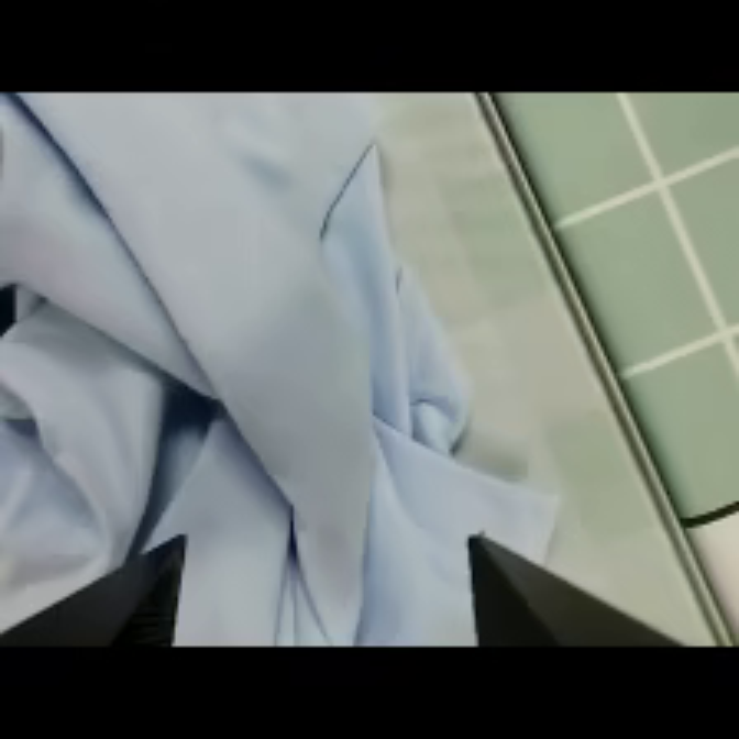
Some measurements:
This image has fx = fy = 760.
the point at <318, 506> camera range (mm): 294
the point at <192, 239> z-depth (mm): 282
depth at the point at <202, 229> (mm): 283
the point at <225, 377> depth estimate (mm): 280
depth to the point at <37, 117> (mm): 283
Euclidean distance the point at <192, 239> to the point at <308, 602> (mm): 147
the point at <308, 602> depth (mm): 298
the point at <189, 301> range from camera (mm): 279
